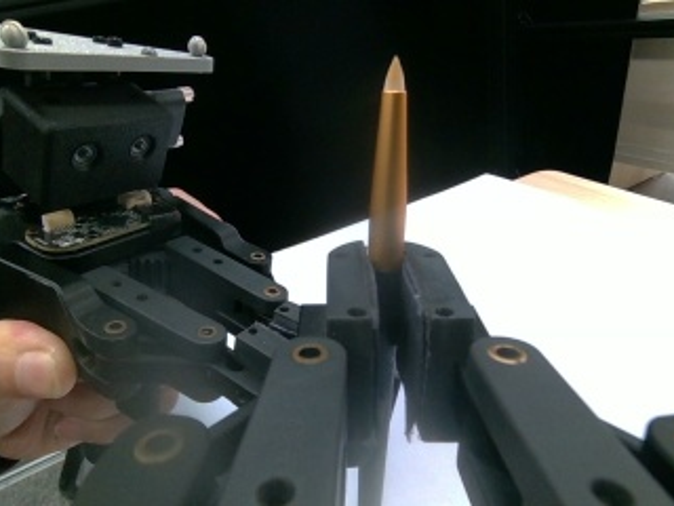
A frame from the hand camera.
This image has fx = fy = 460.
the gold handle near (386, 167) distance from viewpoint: 10 centimeters
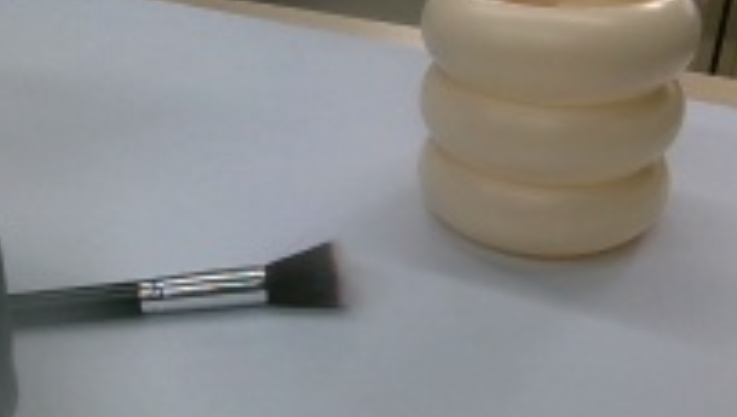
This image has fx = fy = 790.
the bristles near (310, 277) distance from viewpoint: 29 centimeters
